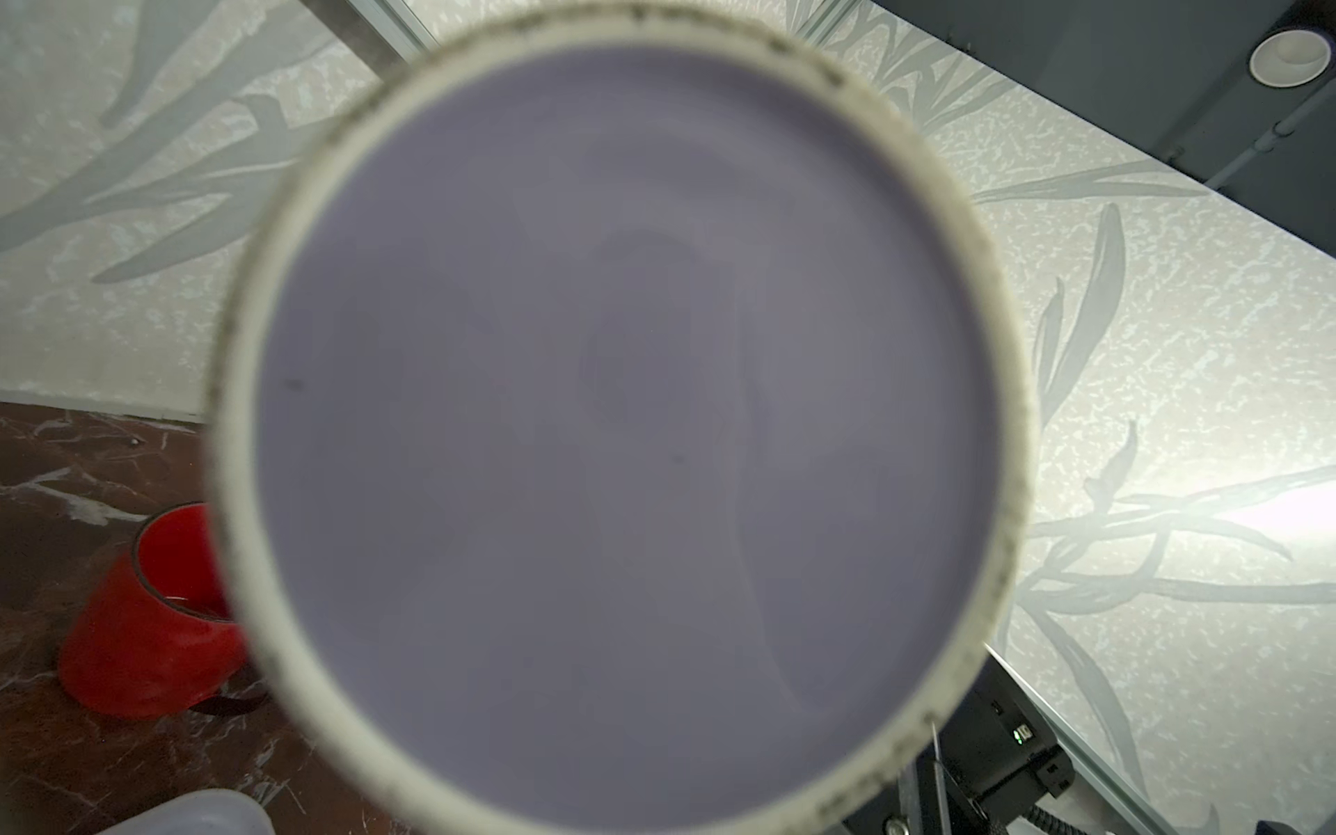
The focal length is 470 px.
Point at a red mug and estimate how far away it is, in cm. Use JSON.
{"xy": [146, 623], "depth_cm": 24.5}
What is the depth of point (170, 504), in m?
0.373
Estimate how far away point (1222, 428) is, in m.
0.536
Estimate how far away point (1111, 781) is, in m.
0.521
